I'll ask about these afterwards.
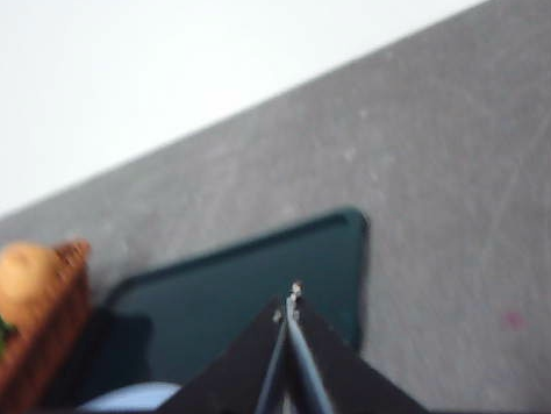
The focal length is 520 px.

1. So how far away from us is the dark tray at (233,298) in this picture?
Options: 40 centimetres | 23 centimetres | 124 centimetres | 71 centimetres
40 centimetres
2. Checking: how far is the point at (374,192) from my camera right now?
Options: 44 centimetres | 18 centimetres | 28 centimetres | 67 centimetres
44 centimetres
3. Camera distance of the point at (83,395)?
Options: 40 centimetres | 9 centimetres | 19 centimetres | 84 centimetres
40 centimetres
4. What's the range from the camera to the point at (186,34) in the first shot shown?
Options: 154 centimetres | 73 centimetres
73 centimetres
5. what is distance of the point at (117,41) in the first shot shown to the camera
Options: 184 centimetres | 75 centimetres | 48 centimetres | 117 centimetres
75 centimetres
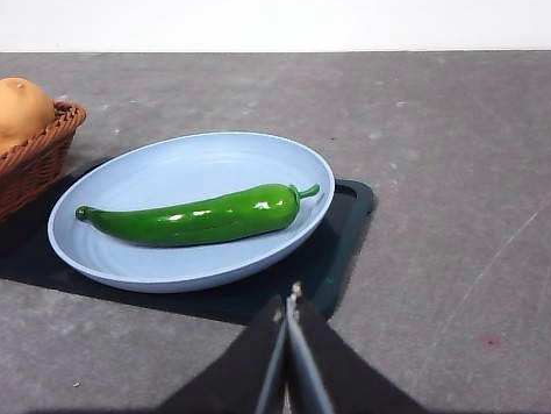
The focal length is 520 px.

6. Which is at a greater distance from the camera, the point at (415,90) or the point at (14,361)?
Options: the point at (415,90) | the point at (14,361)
the point at (415,90)
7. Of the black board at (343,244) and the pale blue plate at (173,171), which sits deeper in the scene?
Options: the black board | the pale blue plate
the pale blue plate
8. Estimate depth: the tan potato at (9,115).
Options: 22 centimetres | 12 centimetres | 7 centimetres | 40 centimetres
40 centimetres
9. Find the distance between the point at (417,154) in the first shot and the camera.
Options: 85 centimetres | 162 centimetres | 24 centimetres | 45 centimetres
45 centimetres
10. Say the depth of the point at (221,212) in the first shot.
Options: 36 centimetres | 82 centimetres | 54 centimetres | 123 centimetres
54 centimetres
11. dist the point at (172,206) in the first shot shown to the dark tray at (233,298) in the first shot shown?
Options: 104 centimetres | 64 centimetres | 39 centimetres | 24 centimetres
24 centimetres
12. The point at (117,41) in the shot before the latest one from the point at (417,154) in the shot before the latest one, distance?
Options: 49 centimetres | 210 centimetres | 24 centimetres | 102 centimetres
49 centimetres
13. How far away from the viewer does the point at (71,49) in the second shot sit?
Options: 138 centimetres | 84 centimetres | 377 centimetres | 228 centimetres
84 centimetres
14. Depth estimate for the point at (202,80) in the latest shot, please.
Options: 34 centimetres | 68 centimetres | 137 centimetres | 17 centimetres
68 centimetres
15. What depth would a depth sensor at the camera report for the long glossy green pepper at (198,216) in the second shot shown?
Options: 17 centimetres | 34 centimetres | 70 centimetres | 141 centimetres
34 centimetres
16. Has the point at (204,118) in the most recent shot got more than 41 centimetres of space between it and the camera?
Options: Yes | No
Yes
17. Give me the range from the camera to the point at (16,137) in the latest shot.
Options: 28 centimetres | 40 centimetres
40 centimetres
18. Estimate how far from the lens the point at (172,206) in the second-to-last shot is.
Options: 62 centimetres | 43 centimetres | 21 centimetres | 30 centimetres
62 centimetres
